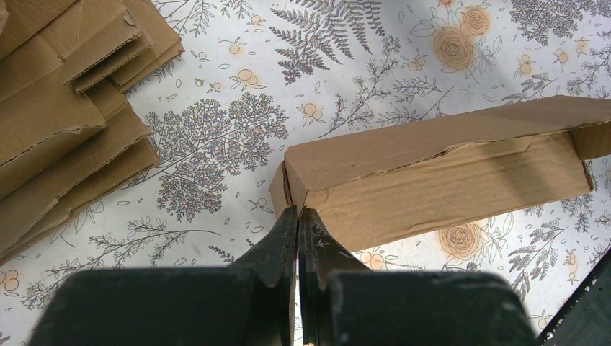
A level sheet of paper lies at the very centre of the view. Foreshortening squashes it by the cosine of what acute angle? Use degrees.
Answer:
13
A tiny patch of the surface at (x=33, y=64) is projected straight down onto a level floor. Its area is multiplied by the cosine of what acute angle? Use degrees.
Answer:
1
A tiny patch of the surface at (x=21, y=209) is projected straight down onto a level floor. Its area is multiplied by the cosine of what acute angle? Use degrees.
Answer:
44
